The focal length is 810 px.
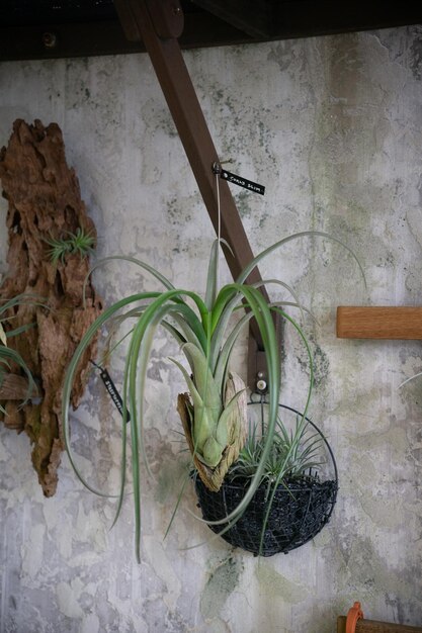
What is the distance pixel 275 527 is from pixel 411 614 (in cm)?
49

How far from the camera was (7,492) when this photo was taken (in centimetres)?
271

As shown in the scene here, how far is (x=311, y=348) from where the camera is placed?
92.5 inches

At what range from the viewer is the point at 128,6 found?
1.87 m

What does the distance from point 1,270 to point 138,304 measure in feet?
1.68

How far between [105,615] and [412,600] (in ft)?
3.16

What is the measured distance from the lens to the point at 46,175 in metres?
2.50

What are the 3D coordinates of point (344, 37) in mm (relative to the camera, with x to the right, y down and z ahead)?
(380, -794, 2318)

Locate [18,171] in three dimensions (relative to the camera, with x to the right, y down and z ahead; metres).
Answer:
(-0.59, -0.45, 2.50)

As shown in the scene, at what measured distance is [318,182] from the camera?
7.71ft

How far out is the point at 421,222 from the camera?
2.24 m

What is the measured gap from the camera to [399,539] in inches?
88.1

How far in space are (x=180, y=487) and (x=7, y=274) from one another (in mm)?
874

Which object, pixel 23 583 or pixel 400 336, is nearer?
pixel 400 336

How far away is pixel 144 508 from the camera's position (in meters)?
2.54

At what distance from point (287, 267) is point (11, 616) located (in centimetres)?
147

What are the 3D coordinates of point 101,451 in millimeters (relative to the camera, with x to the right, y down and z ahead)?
(-348, 430, 2588)

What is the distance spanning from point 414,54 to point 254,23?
0.45 meters

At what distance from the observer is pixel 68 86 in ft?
8.70

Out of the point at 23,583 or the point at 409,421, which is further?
the point at 23,583
